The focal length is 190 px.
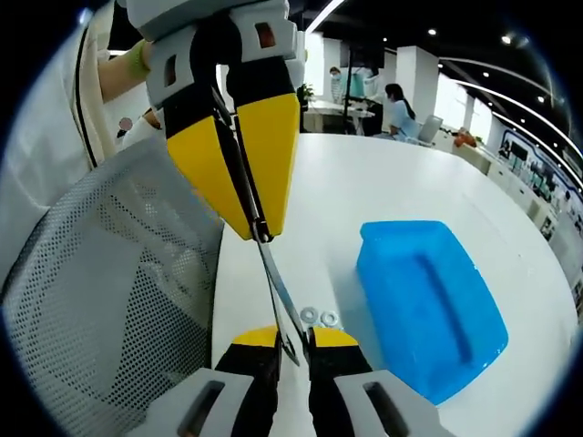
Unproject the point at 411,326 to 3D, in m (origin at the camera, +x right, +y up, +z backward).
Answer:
(0.112, -0.089, -0.143)

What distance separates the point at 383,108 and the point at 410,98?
1.781 m

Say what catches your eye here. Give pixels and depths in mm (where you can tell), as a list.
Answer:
- tweezers [278, 291]
- mesh chair [110, 301]
- washers [329, 316]: 160 mm
- blue container [392, 310]: 122 mm

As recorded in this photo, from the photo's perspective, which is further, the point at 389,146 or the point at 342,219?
the point at 389,146

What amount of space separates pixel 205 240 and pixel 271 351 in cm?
18.7

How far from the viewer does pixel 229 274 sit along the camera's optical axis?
192mm

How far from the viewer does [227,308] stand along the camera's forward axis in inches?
6.42

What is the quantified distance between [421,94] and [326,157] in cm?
376.2

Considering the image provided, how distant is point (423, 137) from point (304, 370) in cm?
221.8

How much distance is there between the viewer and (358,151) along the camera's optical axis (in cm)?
50.0

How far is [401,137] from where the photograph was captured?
1532 mm

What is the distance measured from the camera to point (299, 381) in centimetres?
11.7

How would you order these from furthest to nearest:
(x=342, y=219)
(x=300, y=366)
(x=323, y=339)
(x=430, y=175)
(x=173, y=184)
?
(x=430, y=175) > (x=342, y=219) > (x=173, y=184) > (x=300, y=366) > (x=323, y=339)

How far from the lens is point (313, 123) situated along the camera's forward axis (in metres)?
2.499

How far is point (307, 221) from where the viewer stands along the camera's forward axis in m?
0.258

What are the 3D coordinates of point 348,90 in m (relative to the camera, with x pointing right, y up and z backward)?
(0.498, 1.299, -1.348)

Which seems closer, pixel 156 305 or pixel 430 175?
pixel 156 305

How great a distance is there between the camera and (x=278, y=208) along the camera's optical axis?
0.061 metres
